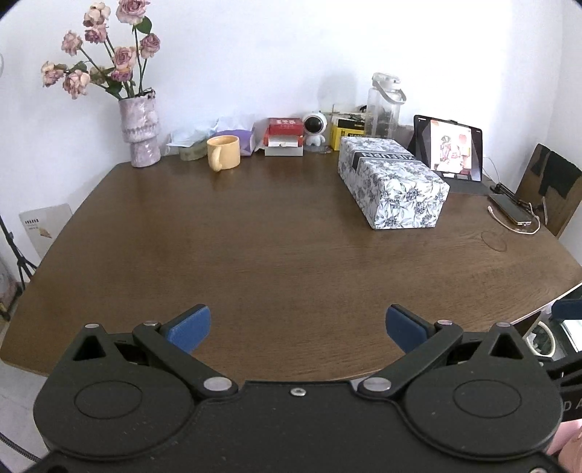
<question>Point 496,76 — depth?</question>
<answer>approx. 31.0 inches</answer>
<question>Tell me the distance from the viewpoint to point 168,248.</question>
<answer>approx. 18.1 inches</answer>
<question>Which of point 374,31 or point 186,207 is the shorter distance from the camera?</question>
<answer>point 186,207</answer>
